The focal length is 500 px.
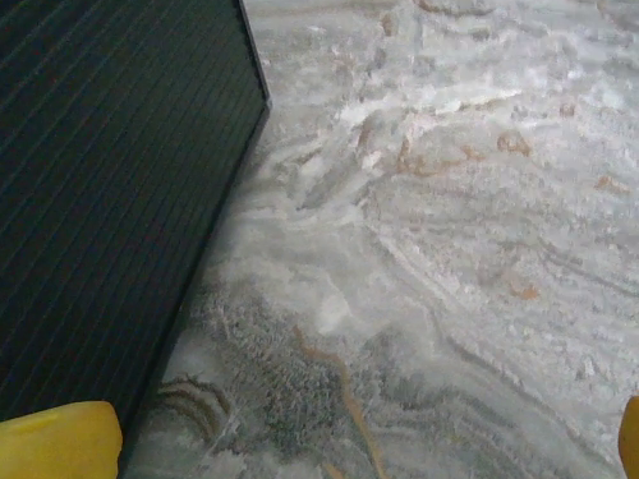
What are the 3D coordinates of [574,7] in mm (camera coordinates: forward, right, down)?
(266, 141, -129)

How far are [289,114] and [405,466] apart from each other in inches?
6.53

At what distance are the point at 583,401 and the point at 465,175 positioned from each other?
9.7cm

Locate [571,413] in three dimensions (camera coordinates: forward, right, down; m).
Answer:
(0.140, 0.073, 0.051)

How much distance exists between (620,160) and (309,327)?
0.142m

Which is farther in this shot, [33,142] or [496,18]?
[496,18]

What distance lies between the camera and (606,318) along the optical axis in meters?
0.155

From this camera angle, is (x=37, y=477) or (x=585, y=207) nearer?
(x=37, y=477)

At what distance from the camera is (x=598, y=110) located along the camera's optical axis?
21.4 centimetres

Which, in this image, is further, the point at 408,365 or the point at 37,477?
the point at 408,365

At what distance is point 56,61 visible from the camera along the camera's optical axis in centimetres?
10.5

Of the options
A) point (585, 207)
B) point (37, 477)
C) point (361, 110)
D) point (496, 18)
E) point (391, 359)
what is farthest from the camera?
point (496, 18)

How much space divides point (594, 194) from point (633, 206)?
0.046ft

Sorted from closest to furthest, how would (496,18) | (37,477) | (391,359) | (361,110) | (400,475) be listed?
(37,477), (400,475), (391,359), (361,110), (496,18)

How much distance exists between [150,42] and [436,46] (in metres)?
0.173

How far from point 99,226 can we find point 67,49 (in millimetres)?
39

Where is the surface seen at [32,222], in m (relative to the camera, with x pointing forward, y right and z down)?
(0.103, -0.057, -0.003)

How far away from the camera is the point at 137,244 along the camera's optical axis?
0.138 meters

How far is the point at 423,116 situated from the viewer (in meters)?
0.227

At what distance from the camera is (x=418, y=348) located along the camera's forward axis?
0.525ft

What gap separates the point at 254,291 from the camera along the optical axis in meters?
0.183

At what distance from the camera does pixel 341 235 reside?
0.632 ft

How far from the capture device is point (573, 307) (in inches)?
6.28
